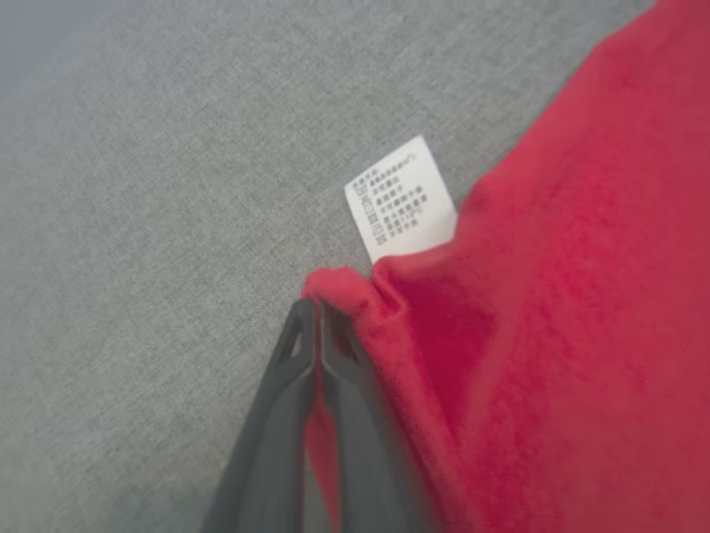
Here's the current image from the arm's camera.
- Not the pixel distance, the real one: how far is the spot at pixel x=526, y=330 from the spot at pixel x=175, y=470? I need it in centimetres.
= 9.9
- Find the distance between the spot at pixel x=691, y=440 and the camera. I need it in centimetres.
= 8.2
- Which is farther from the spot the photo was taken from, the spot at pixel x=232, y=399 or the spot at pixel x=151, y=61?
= spot at pixel x=151, y=61
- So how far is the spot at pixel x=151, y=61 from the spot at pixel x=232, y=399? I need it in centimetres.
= 13.5
